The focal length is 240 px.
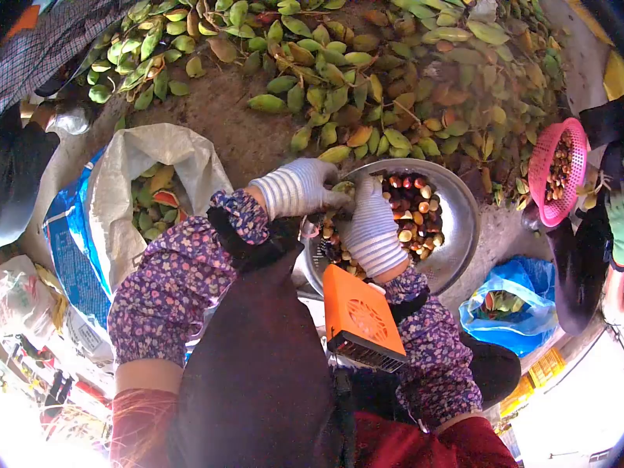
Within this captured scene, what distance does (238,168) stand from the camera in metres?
0.44

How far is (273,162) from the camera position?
0.44 metres

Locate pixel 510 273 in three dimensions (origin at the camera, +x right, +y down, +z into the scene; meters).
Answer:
(0.601, 0.108, 0.531)

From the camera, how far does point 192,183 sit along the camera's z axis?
381mm

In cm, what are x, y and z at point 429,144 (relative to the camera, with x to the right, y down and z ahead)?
(23.3, -17.9, 41.2)

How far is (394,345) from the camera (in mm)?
205

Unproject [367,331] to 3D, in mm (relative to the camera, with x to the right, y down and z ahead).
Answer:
(50, 86, 197)

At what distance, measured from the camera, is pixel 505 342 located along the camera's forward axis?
1.772ft

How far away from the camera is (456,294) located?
657mm

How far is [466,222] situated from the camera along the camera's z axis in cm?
40.6

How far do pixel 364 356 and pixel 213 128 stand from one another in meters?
0.44

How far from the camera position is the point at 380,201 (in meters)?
0.29

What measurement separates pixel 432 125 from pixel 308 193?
0.31 m

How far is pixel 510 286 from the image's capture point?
1.640 ft
